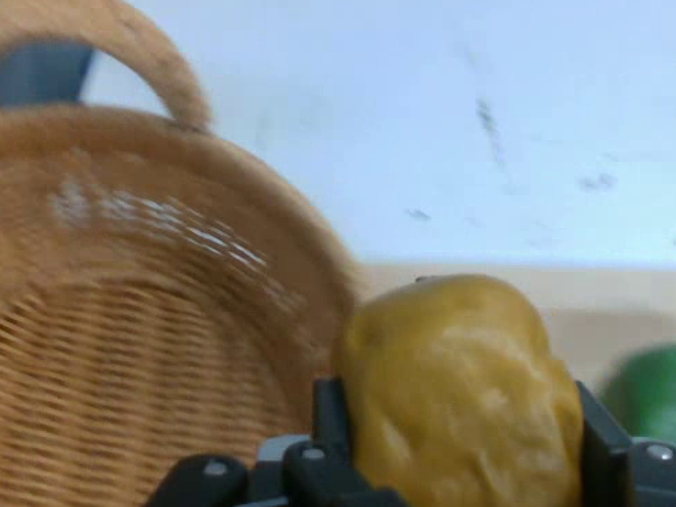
Operator: Is the spot at <302, 74> or the spot at <127, 294> the nearer one?
Robot: the spot at <127, 294>
Operator: Range to the spot at <525, 279>? Roughly is fine. Say it as you would aloud.
Robot: fifteen inches
Operator: From the camera, how far is the spot at <643, 452>? Roughly is fine. Say it as you would aloud.
Robot: five inches
Operator: between the spot at <406, 407> and the spot at <51, 248> which is further from camera
Robot: the spot at <51, 248>
Operator: From this vantage point, how far off is the spot at <253, 242>? Roughly is fine. Say it as you would aloud.
Robot: thirteen inches
Operator: What is the true 3D distance from the spot at <525, 279> to the spot at <302, 74>? Roughly is fine. Say it as you would aloud.
Robot: six inches
